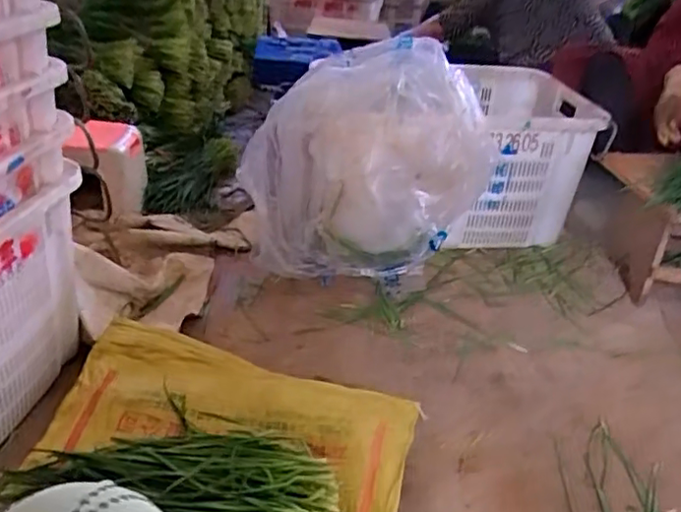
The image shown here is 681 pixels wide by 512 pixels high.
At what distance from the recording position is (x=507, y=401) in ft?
3.78

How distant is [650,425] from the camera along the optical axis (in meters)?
1.16

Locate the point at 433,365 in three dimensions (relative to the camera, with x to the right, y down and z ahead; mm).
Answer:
(182, 214, 1235)

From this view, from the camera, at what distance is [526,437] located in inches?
42.32

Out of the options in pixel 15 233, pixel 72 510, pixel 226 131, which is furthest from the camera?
pixel 226 131

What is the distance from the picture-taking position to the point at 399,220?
1.52 m

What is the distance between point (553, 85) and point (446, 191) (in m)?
0.95

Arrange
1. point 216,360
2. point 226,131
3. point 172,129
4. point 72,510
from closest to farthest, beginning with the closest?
point 72,510 → point 216,360 → point 172,129 → point 226,131

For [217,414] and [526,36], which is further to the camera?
[526,36]

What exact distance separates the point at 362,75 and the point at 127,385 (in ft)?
3.23

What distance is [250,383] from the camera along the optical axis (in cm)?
107.9

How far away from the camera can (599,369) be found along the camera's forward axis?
130.2 cm

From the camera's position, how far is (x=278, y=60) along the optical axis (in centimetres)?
233.3

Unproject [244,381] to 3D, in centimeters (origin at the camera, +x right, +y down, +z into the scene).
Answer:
(-16.4, 21.5, 108.3)

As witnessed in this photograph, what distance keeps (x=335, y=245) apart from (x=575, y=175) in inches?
30.46

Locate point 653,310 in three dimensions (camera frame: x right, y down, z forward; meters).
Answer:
(0.778, 0.136, 1.568)

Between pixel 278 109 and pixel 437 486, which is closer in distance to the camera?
pixel 437 486

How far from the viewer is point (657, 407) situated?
1209 millimetres

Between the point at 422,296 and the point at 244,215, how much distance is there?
0.55 meters

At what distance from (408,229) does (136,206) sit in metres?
0.69

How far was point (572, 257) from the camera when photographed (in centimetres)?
178.2

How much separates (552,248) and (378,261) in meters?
0.63

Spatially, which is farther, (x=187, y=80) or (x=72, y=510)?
(x=187, y=80)
